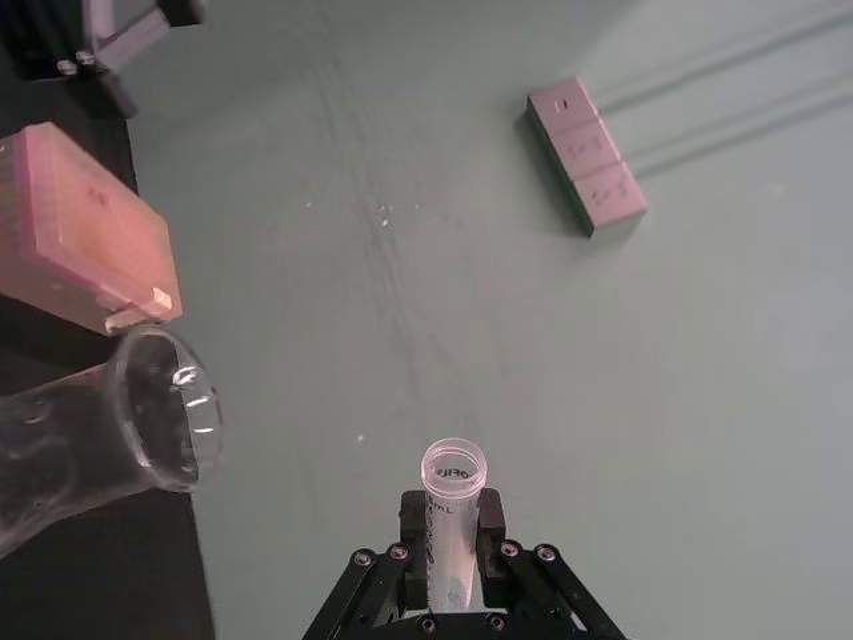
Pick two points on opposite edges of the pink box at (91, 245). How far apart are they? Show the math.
Actual span ≈ 10.8 cm
Opposite edges: (91, 158), (91, 328)
Apparent span = 328 − 158 = 170 px
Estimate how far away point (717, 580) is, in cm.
63.8
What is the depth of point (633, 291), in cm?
75.8
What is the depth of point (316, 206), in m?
0.85
